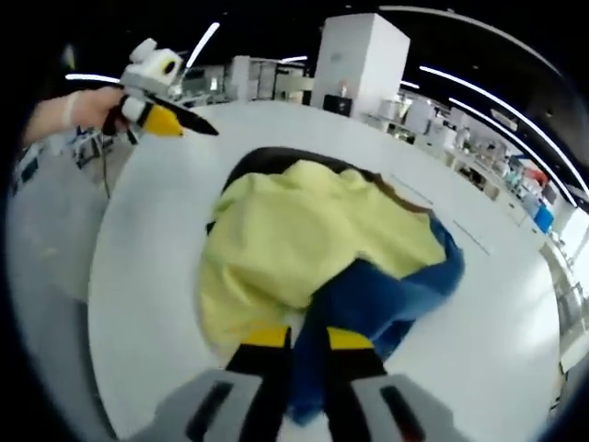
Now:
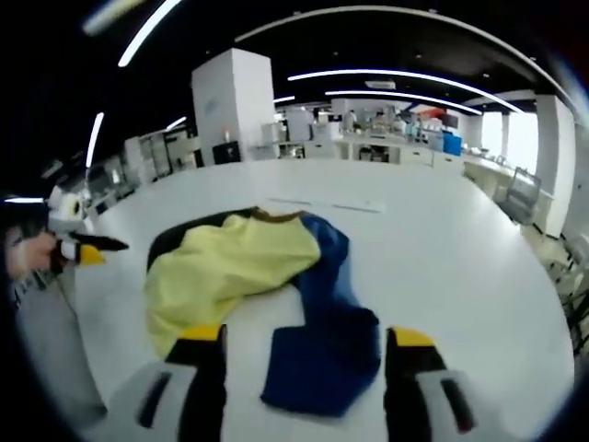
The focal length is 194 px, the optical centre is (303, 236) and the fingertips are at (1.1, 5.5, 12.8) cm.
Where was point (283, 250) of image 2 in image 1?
[404, 243]
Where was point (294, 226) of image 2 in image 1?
[421, 223]
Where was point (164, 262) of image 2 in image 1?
[258, 187]
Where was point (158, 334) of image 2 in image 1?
[215, 297]
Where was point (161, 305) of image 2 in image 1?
[241, 253]
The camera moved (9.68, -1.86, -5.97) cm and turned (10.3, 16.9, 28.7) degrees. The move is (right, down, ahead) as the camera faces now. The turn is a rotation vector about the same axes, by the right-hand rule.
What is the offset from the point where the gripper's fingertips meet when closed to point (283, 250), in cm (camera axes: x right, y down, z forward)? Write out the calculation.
Match in image 1: (404, 243)
Lens distortion: too large to triangulate
Depth ≈ 29.5 cm
Right of the camera ≈ -2.9 cm
Down from the camera ≈ 2.3 cm
Offset = (right, down, depth) - fingertips = (-2.9, 2.3, 29.5) - (1.1, 5.5, 12.8) = (-4.0, -3.2, 16.7) cm
Is that point where the fingertips would close? no
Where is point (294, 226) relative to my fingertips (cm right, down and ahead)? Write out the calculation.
Match in image 1: (421, 223)
Lens distortion: too large to triangulate
Depth ≈ 36.5 cm
Right of the camera ≈ -1.5 cm
Down from the camera ≈ -1.7 cm
Offset = (right, down, depth) - fingertips = (-1.5, -1.7, 36.5) - (1.1, 5.5, 12.8) = (-2.6, -7.2, 23.7) cm
Is that point where the fingertips would close? no
